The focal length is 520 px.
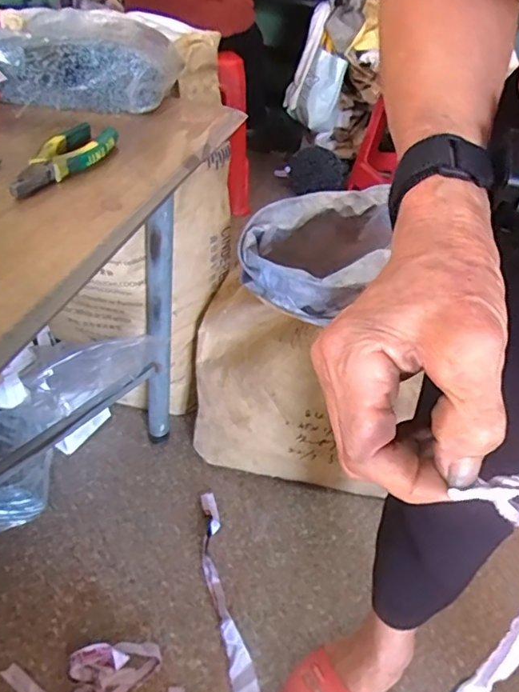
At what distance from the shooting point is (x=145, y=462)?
99.4cm

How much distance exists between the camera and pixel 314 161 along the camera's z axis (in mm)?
2004

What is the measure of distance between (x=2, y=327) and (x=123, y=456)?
2.422 feet

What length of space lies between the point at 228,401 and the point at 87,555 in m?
0.335

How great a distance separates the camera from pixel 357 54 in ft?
6.718

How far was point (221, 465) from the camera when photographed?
3.220 feet

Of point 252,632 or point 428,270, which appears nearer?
point 428,270

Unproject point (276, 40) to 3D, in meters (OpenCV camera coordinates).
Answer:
(0.077, -1.408, 2.373)

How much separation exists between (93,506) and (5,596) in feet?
0.600

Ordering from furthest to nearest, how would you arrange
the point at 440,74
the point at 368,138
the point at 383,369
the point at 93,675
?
the point at 368,138 > the point at 93,675 > the point at 440,74 > the point at 383,369

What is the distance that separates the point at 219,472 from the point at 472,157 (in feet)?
2.720

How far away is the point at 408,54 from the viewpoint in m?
0.281

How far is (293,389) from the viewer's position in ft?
2.795

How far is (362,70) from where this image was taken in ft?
6.851

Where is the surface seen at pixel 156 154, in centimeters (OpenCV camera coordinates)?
(-11.1, -20.6, 55.3)

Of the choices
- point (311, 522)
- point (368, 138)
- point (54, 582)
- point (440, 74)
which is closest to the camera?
point (440, 74)

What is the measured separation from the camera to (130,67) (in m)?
0.584

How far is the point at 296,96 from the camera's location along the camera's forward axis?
6.873 ft

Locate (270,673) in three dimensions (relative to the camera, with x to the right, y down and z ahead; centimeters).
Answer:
(1.5, 45.0, 74.1)

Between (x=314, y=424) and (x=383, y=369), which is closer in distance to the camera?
(x=383, y=369)

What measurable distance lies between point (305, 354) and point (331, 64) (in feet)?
5.151

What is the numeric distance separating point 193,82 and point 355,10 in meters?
1.578

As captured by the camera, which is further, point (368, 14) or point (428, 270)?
point (368, 14)
